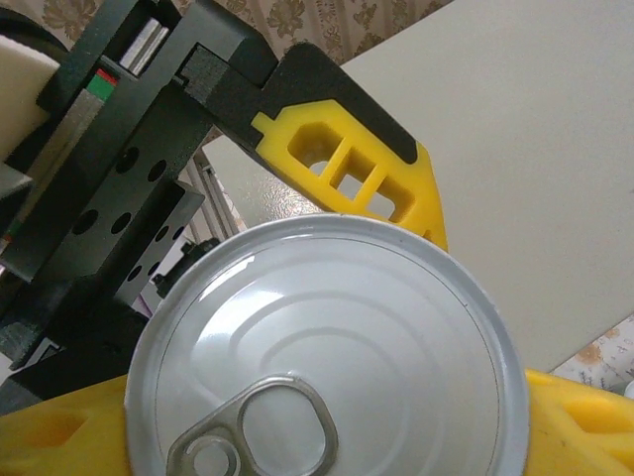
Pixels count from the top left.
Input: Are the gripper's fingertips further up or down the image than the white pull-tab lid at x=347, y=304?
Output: down
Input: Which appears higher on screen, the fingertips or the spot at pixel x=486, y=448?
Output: the fingertips
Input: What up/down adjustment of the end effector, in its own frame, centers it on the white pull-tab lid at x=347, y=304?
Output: up 1.2 inches
